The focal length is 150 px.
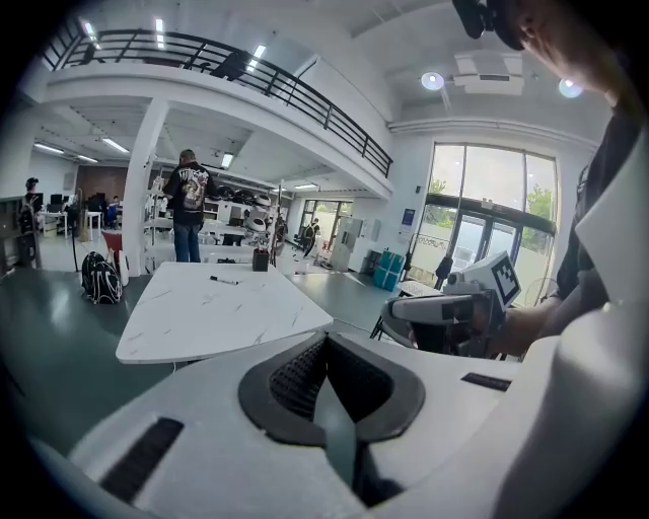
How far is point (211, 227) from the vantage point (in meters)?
2.054

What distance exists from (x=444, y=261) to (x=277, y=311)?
13.555 feet

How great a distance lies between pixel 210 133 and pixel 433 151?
572.5cm

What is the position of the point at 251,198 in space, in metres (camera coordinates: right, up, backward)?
(-1.174, 0.964, -2.264)

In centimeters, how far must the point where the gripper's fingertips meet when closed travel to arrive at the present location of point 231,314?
50.9

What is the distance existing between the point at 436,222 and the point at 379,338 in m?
3.777

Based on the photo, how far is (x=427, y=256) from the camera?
12.305ft

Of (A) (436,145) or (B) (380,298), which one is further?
(A) (436,145)

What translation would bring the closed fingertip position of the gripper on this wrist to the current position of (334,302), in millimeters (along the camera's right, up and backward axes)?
(150, -678, -2301)

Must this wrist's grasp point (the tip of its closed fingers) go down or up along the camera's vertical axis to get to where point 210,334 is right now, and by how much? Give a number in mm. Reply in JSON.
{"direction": "down", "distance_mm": 168}

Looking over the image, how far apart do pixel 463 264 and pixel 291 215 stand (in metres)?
6.342

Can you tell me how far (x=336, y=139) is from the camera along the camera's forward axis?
253.2 centimetres

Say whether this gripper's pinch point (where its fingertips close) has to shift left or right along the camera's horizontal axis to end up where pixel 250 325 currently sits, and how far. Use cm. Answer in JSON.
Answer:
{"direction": "left", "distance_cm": 24.6}

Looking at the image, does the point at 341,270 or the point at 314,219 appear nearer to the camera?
the point at 341,270

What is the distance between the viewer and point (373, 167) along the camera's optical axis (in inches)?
135.37

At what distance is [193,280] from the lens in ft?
1.934

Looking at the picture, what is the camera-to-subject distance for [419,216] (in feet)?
12.343

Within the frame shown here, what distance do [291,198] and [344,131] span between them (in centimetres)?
383.5

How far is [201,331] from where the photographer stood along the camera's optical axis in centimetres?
34.8

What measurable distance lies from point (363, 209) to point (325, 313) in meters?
4.926

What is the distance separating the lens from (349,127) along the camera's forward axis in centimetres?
285.4

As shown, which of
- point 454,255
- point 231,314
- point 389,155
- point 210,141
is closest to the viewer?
point 231,314

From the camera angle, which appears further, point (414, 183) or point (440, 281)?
point (414, 183)

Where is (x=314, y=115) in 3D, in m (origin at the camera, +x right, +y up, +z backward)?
(-0.185, 2.789, -2.351)

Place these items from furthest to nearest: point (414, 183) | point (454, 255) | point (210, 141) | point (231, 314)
point (414, 183), point (454, 255), point (210, 141), point (231, 314)

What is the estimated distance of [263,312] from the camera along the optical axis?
1.748 ft

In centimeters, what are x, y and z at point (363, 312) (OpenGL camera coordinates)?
(61.0, -86.4, -226.7)
